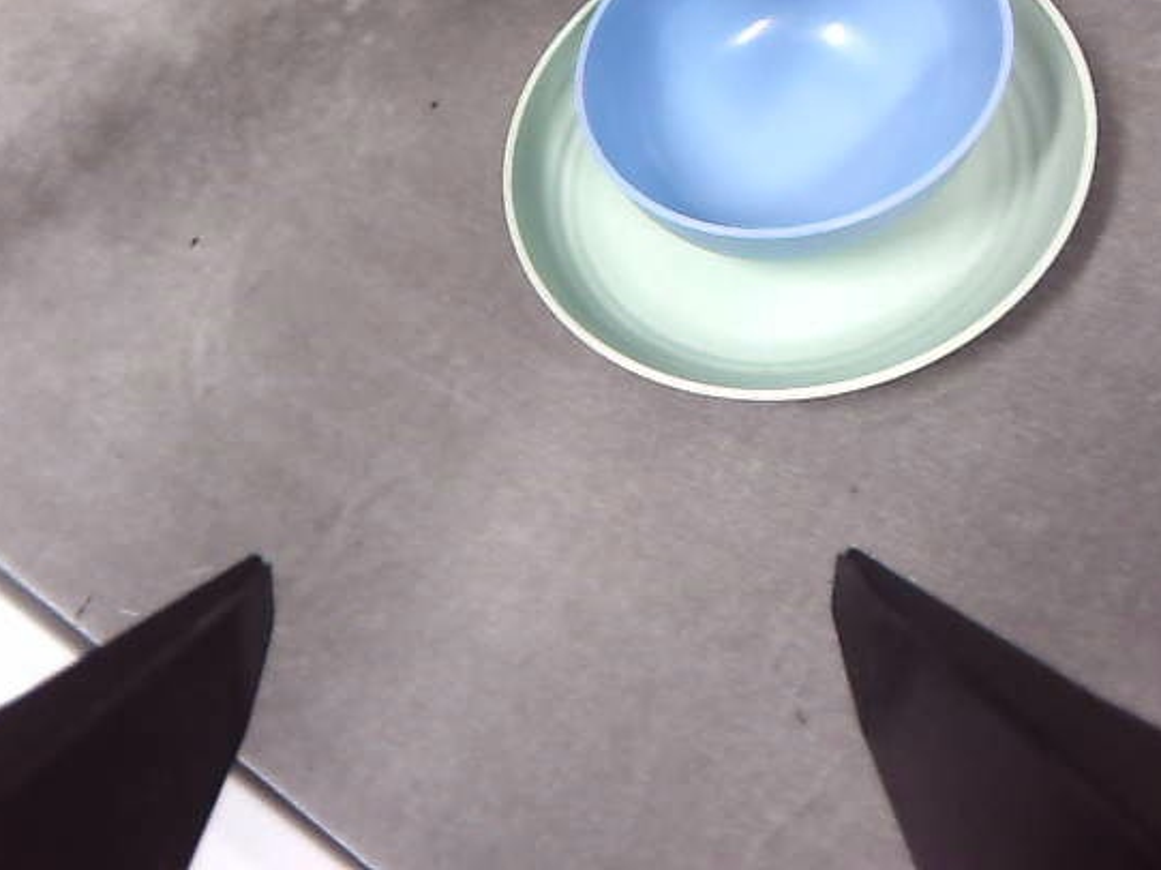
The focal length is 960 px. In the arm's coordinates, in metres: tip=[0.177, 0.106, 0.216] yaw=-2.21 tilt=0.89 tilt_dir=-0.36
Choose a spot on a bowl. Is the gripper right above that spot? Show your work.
Bowl: at (785, 82)
Where the gripper would land: (760, 738)
Error right in the image ≈ 0.032 m
Error up in the image ≈ 0.232 m
Image right, in the arm's axes = (cos(yaw), sin(yaw)) = (cos(-2.21), sin(-2.21)) = (-0.597, -0.803)
Image up, in the arm's axes = (-sin(yaw), cos(yaw)) = (0.803, -0.597)
Move = error right × image right + error up × image up = 0.032 × (-0.597, -0.803) + 0.232 × (0.803, -0.597) = (0.167, -0.164) m
New position = tip + move = (0.177, 0.106) + (0.167, -0.164) = (0.344, -0.058) m
Length of the move = √(0.167² + (-0.164)²) = 0.234 m
Lined up (within 0.02 m)? 0.234 ≥ 0.02, so no
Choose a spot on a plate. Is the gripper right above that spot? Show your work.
Plate: at (765, 328)
Where the gripper would land: (760, 738)
Error right in the image ≈ 0.015 m
Error up in the image ≈ 0.129 m
Image right, in the arm's axes = (cos(yaw), sin(yaw)) = (cos(-2.21), sin(-2.21)) = (-0.597, -0.803)
Image up, in the arm's axes = (-sin(yaw), cos(yaw)) = (0.803, -0.597)
Move = error right × image right + error up × image up = 0.015 × (-0.597, -0.803) + 0.129 × (0.803, -0.597) = (0.095, -0.089) m
New position = tip + move = (0.177, 0.106) + (0.095, -0.089) = (0.272, 0.017) m
Length of the move = √(0.095² + (-0.089)²) = 0.130 m
Lined up (within 0.02 m)? 0.130 ≥ 0.02, so no
